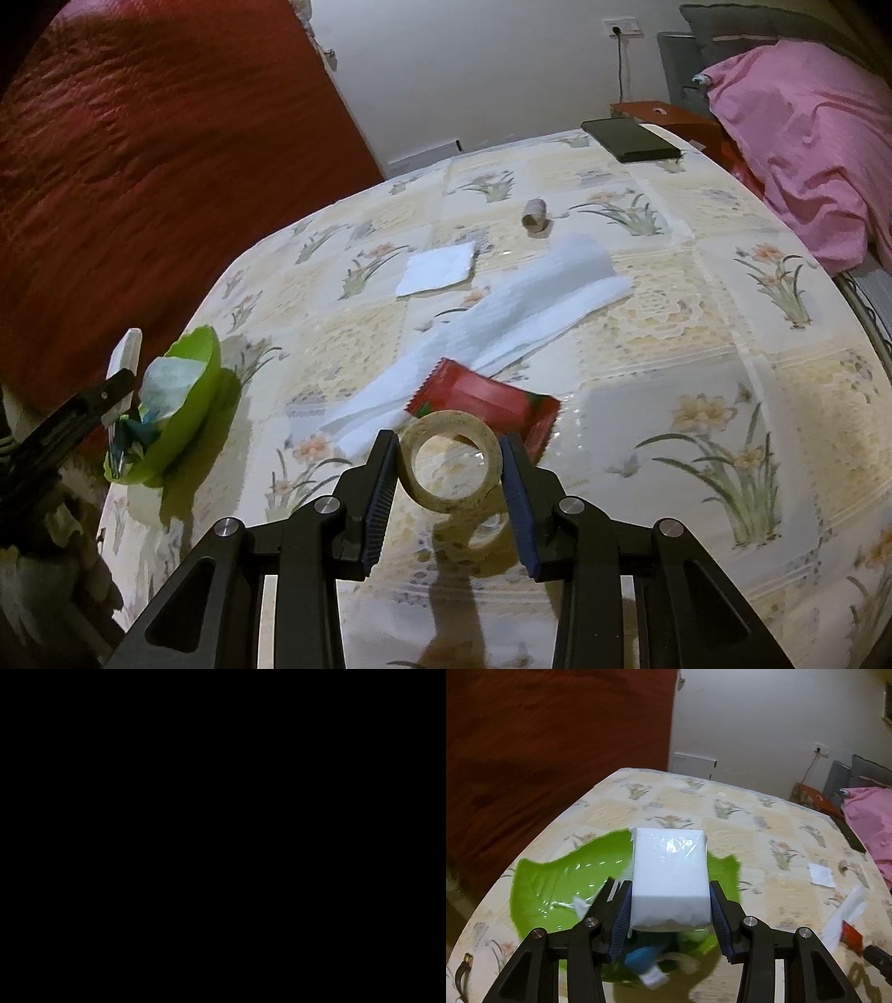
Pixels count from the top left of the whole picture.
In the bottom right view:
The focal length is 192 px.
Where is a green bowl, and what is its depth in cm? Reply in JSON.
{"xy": [557, 884], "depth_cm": 19.2}
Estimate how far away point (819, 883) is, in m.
0.240
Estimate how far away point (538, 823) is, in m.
0.469
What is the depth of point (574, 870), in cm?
20.9
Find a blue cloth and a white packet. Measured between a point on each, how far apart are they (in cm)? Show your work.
Blue cloth: pixel (642, 956), depth: about 10.1 cm
White packet: pixel (670, 878), depth: about 11.4 cm
Gap in the image plane: about 5.3 cm
Depth gap = 11.4 - 10.1 = 1.3 cm
Total distance = sqrt(gap in the image plane^2 + depth gap^2) = sqrt(5.3^2 + 1.3^2) = 5.5 cm
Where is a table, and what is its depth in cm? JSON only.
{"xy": [773, 831], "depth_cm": 34.1}
